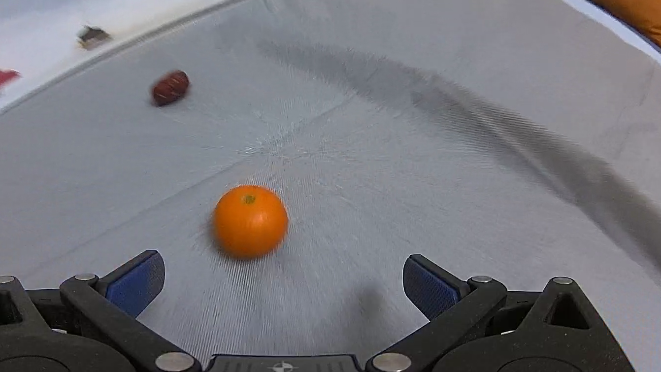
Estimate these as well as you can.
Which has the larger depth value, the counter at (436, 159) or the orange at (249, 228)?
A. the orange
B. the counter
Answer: B
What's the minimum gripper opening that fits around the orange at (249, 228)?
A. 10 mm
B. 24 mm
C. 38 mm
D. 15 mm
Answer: C
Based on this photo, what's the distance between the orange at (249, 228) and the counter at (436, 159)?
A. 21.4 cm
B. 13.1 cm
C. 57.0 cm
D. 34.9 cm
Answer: B
